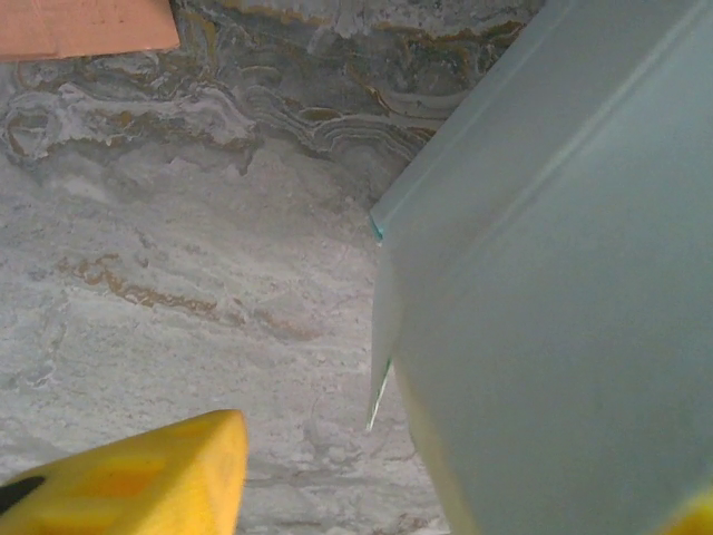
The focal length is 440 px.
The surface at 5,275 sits 19.7 centimetres from the camera.
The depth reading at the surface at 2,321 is 20.5 centimetres.
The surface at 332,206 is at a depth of 20.3 centimetres.
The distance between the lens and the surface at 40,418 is 22.7 centimetres.
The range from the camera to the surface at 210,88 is 17.9 centimetres.
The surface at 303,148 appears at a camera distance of 19.2 centimetres.
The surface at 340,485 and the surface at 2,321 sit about 20.0 centimetres from each other.
